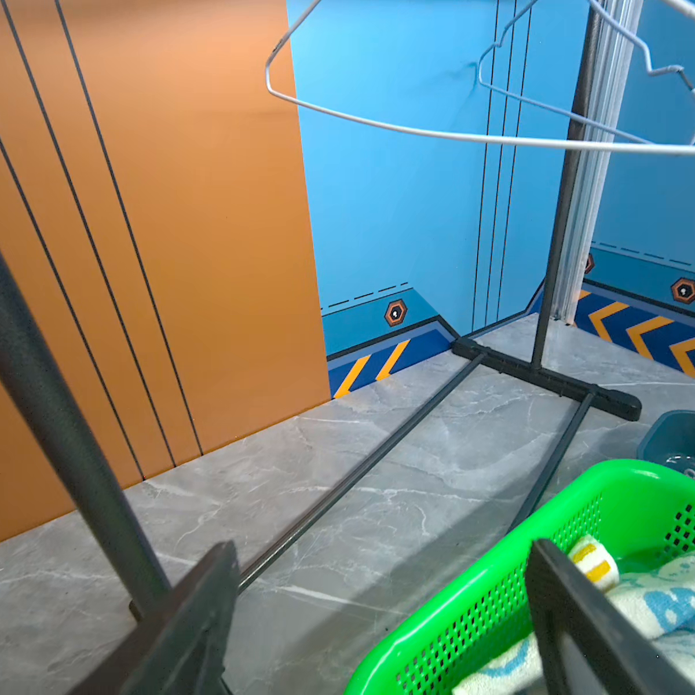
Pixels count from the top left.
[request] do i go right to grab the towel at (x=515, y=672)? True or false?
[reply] True
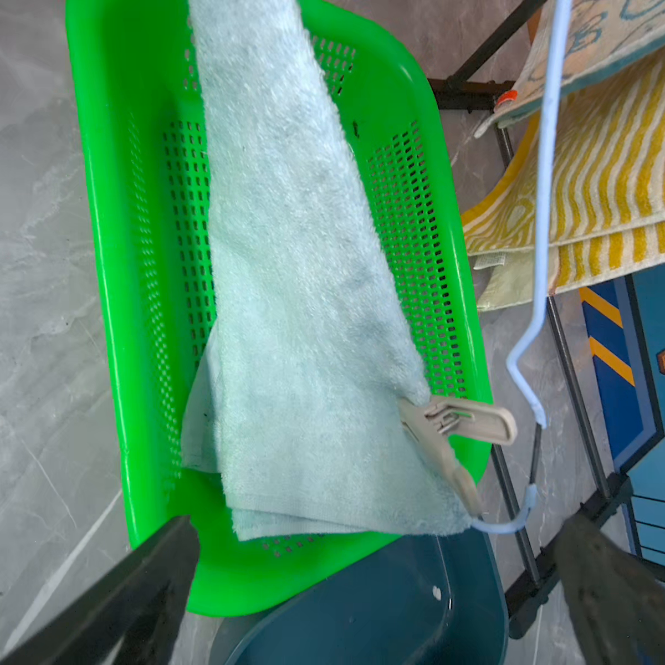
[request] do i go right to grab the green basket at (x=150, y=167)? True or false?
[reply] False
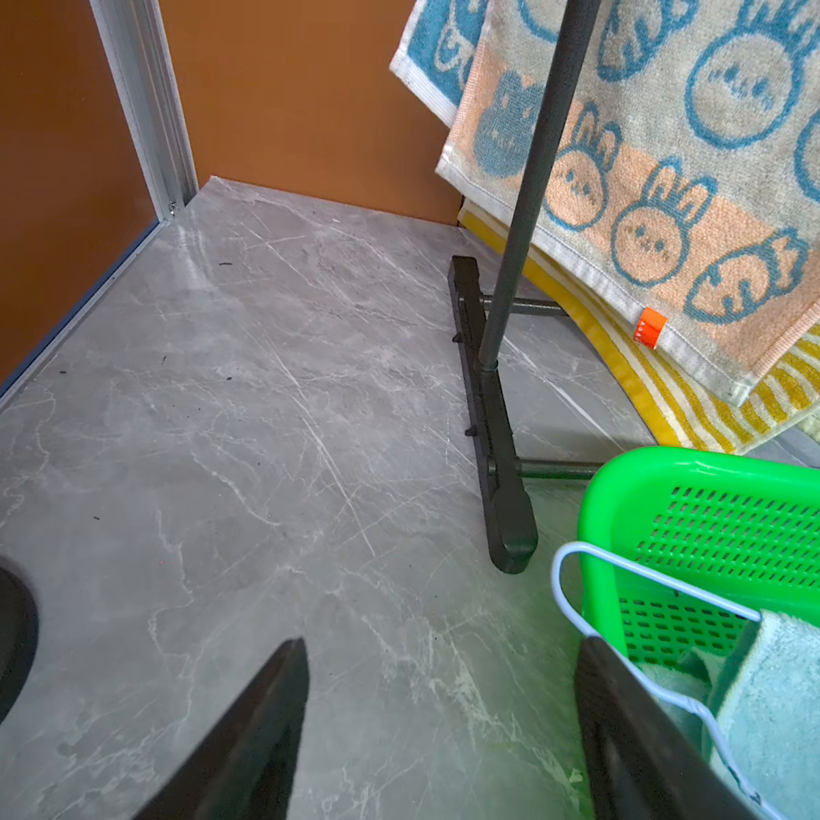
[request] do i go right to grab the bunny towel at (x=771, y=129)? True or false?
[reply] True
